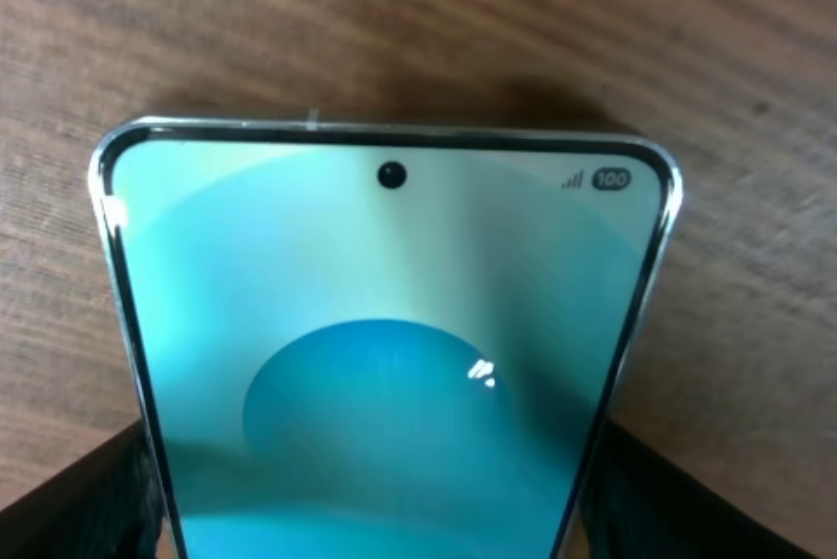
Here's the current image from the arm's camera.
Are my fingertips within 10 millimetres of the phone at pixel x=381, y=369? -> no
